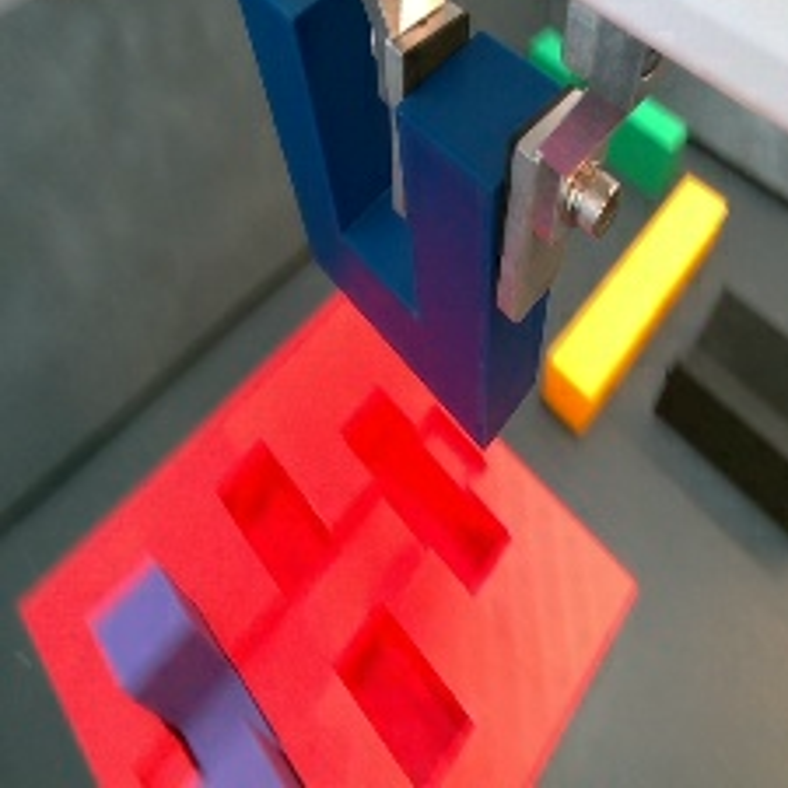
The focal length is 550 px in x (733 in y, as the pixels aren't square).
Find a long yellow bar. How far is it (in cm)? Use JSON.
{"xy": [604, 337], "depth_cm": 38.6}
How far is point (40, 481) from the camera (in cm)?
36.3
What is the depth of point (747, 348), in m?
0.40
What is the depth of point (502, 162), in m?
0.12
